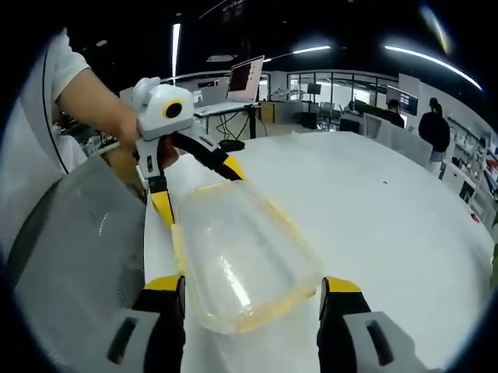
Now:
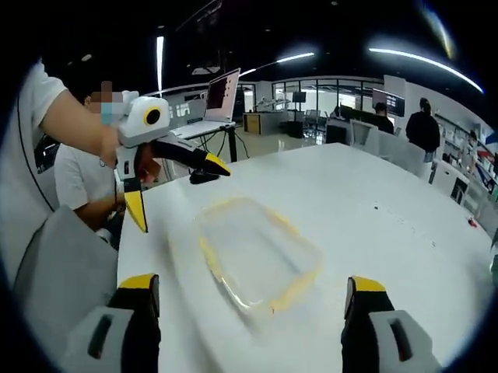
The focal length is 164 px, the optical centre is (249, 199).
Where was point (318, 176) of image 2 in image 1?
[333, 154]
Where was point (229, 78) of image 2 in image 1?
[253, 63]
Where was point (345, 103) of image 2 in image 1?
[360, 98]
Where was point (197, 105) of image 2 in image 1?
[210, 92]
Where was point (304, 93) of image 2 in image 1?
[319, 85]
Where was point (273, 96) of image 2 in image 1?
[288, 87]
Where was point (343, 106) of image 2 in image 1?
[357, 101]
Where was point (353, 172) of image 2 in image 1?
[364, 156]
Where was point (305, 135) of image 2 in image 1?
[318, 127]
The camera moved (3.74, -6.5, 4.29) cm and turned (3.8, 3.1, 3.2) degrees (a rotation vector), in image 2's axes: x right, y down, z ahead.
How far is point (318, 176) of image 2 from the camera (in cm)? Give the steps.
In image 1: (333, 154)
Lens distortion: too large to triangulate
Depth ≈ 50.4 cm
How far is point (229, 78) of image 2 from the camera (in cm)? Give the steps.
In image 1: (253, 63)
Lens distortion: too large to triangulate
Depth ≈ 56.3 cm
